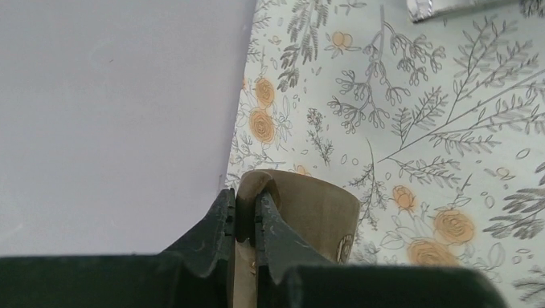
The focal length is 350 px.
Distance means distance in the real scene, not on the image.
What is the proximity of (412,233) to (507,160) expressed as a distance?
0.315 feet

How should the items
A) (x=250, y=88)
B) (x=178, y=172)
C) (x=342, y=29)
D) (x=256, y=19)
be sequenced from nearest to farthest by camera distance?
(x=342, y=29), (x=256, y=19), (x=250, y=88), (x=178, y=172)

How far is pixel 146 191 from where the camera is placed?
14.86 inches

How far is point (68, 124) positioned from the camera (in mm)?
254

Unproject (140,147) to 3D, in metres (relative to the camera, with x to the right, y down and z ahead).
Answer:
(-0.129, -0.006, 0.329)

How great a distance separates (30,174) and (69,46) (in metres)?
0.11

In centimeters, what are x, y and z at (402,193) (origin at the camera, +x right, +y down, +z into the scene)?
(10.2, 3.2, 28.0)

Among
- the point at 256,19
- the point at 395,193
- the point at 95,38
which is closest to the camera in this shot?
the point at 95,38

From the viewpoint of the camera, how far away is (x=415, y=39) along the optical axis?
0.23 meters

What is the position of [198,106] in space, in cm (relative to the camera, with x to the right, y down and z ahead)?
(-7.8, -5.0, 35.8)

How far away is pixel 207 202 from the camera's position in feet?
1.64

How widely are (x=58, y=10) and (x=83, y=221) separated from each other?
21.0cm

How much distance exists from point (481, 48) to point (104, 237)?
37.9cm

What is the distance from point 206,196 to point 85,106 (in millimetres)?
254

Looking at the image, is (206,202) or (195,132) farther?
(206,202)

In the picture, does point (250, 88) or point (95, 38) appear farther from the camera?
point (250, 88)

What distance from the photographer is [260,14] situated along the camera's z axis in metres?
0.32

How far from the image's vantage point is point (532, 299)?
0.781 ft

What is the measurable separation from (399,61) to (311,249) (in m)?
0.20

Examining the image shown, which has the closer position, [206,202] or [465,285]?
[465,285]

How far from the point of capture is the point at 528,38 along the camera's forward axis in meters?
0.19

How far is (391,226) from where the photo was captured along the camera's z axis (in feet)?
0.98

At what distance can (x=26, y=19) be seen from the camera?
19.1cm
